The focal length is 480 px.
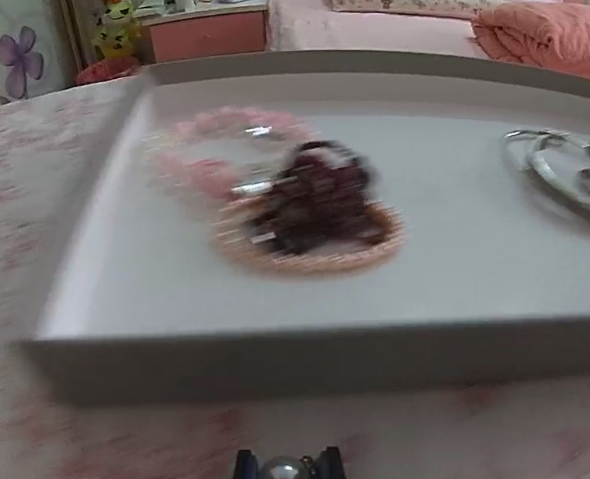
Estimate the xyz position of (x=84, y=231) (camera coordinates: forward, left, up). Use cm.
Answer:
(17.3, 8.0, 0.6)

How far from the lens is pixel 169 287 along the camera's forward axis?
0.173m

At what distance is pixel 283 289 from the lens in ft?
0.558

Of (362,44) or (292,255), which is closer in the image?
(292,255)

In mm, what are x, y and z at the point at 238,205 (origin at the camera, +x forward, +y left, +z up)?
(194, 23, 14)

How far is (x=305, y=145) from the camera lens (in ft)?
0.700

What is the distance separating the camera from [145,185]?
22.4cm

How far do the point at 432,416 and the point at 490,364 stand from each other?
23 mm

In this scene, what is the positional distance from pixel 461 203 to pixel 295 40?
4.165ft

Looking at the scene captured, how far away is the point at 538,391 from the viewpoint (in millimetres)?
135

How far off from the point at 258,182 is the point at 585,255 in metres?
0.147

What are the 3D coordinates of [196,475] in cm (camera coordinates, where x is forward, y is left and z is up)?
(11.9, 2.8, -6.4)

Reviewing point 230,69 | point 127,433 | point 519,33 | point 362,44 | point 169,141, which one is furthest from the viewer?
point 362,44

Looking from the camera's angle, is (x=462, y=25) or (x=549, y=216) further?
(x=462, y=25)

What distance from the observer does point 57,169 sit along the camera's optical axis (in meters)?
0.252

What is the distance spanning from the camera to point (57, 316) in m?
0.140

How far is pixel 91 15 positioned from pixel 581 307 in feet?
7.180

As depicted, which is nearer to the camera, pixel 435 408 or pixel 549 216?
pixel 435 408

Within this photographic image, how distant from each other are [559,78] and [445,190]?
15.5 cm

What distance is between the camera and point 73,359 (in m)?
0.116

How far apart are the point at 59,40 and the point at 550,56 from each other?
185.9 centimetres

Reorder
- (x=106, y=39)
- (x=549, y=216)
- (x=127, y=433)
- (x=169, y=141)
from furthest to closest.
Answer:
(x=106, y=39)
(x=169, y=141)
(x=549, y=216)
(x=127, y=433)

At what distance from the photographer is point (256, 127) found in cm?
24.9
